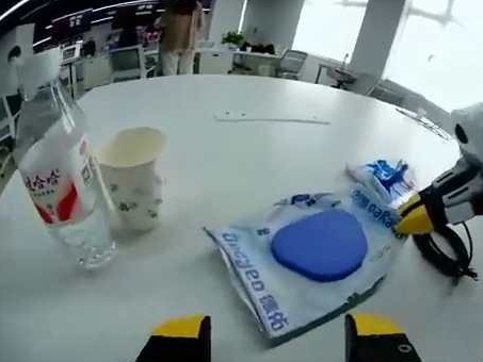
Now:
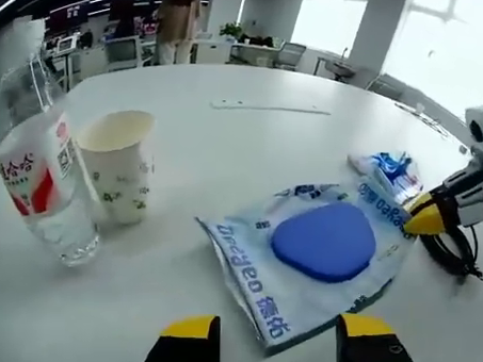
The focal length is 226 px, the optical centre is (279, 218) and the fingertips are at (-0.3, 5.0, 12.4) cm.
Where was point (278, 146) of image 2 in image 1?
[280, 157]
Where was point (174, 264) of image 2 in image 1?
[183, 268]
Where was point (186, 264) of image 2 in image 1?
[194, 268]
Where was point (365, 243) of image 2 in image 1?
[357, 245]
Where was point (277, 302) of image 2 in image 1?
[277, 299]
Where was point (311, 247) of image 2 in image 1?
[308, 251]
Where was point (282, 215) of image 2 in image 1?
[280, 223]
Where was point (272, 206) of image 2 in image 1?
[271, 214]
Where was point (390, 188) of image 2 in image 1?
[386, 195]
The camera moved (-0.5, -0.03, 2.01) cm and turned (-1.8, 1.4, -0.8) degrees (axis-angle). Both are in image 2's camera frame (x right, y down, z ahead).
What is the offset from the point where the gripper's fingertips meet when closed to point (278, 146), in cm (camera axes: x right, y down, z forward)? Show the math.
In image 1: (280, 157)
Lens distortion: small
Corrected for the turn = (280, 157) rotated by (1.8, -1.4, 0.8) degrees = (275, 149)
Shift in x = 275 - 278 = -3 px, too small to triangulate
Estimated depth ~ 31.0 cm
Right of the camera ~ 0.0 cm
Down from the camera ~ -10.3 cm
Offset = (right, down, depth) - fingertips = (0.0, -10.3, 31.0) - (-0.3, 5.0, 12.4) = (0.3, -15.3, 18.6) cm
Between the fingers? no
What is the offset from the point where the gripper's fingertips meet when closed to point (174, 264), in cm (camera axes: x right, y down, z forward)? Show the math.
In image 1: (183, 268)
Lens distortion: too large to triangulate
Estimated depth ~ 15.0 cm
Right of the camera ~ -7.7 cm
Down from the camera ~ 3.4 cm
Offset = (right, down, depth) - fingertips = (-7.7, 3.4, 15.0) - (-0.3, 5.0, 12.4) = (-7.4, -1.6, 2.6) cm
Between the fingers? no
